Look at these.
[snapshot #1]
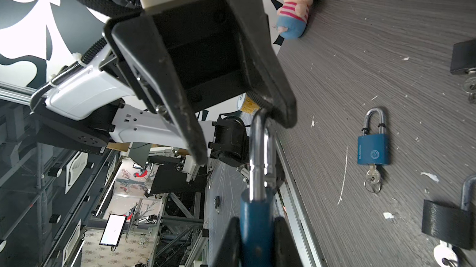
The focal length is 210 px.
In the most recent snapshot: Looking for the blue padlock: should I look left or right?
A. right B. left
A.

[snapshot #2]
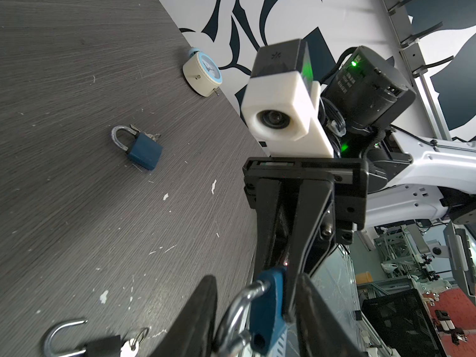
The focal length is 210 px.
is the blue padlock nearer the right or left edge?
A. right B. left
B.

